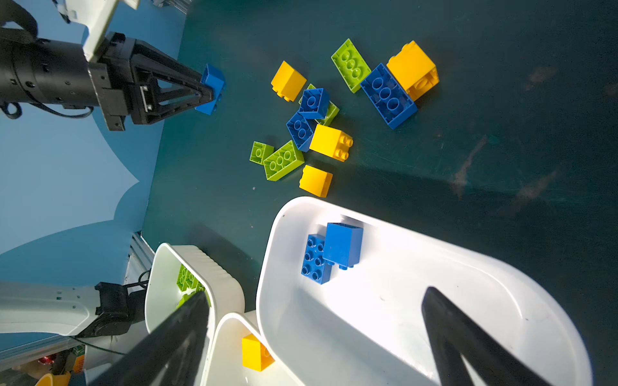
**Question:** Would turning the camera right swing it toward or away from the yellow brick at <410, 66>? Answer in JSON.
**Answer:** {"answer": "toward"}

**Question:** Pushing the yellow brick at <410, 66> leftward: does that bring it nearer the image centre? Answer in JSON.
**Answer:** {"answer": "yes"}

